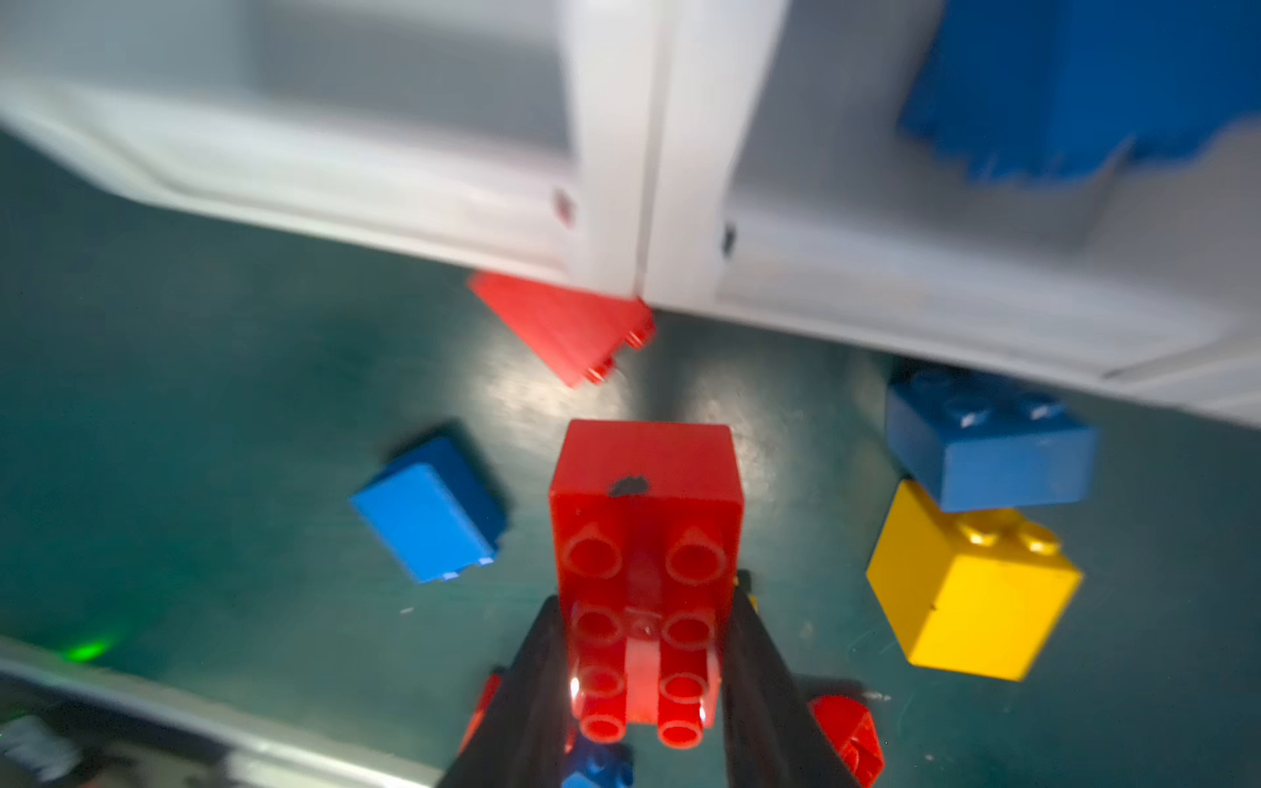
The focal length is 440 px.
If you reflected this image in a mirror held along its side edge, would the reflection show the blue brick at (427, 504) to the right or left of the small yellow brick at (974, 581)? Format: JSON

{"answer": "right"}

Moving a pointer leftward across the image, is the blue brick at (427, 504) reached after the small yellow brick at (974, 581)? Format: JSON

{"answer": "yes"}

